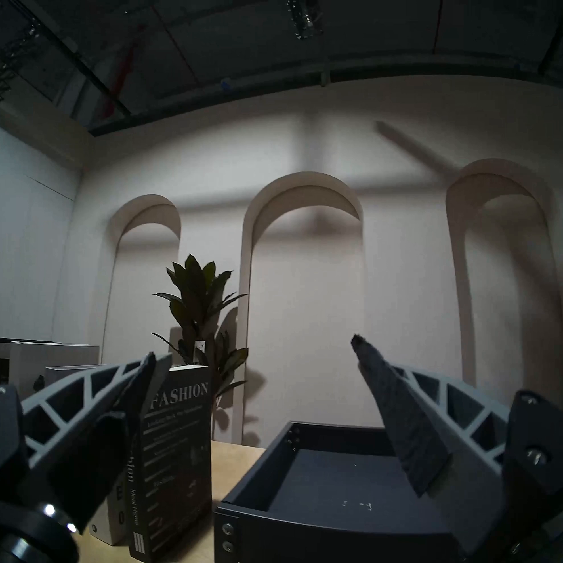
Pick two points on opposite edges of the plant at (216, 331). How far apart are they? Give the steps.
Physical span ≈ 67.5 cm
Opposite edges: (169, 276), (243, 363)
Apparent span = √((243 − 169)² + (363 − 276)²) = 114 px
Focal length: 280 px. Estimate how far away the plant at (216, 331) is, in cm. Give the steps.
Distance = focal length × physical span ÷ apparent span = 280 × 67.5 ÷ 114 = 165.8 cm
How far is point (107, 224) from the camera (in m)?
2.257
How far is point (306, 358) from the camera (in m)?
1.777
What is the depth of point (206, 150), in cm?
214.3
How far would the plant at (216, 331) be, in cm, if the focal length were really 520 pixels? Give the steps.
Distance = focal length × physical span ÷ apparent span = 520 × 67.5 ÷ 114 = 307.9 cm
